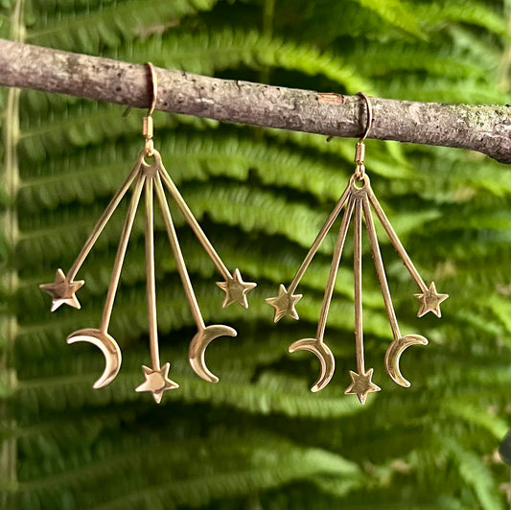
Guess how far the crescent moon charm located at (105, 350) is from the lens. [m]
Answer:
~0.201 meters
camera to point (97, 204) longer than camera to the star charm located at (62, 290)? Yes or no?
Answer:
Yes
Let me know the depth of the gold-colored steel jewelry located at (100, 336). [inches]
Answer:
~7.9 inches
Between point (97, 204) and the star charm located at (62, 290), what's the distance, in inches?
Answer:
~3.5 inches
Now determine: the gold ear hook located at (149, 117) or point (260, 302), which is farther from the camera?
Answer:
Point (260, 302)
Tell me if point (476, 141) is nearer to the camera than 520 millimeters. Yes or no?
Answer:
Yes
